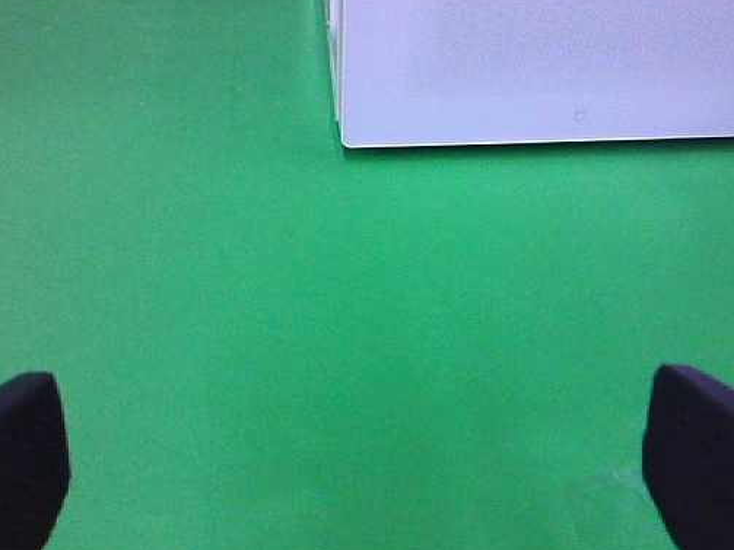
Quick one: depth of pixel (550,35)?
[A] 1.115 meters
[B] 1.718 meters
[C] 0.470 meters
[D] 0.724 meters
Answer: C
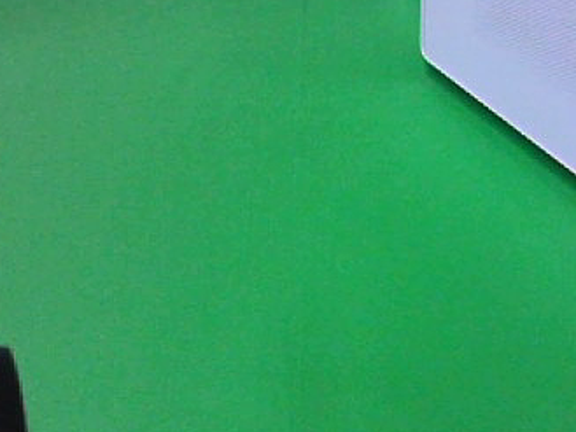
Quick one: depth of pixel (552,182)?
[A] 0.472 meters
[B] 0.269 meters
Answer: A
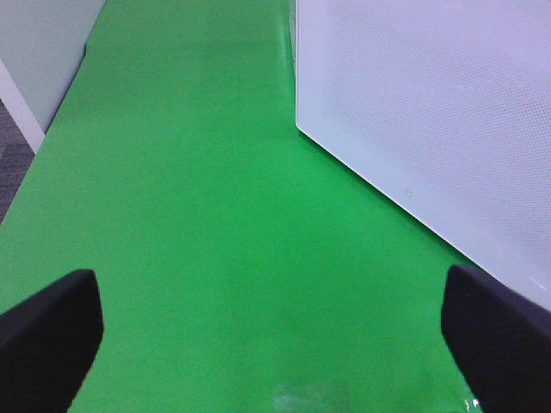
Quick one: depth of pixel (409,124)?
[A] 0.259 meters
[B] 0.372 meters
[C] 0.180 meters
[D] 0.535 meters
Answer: B
